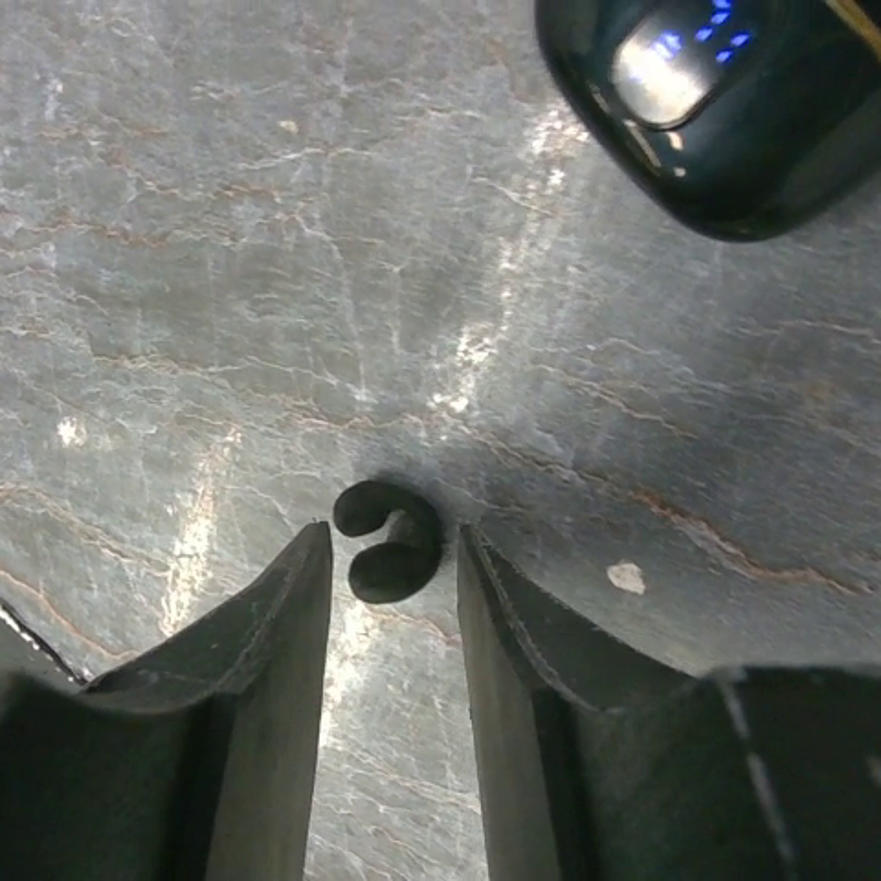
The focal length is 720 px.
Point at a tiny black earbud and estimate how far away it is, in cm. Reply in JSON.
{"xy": [401, 564], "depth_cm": 15.2}
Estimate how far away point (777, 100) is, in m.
0.086
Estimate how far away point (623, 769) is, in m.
0.049
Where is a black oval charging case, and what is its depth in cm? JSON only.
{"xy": [747, 111], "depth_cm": 8.8}
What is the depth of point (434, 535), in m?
0.155
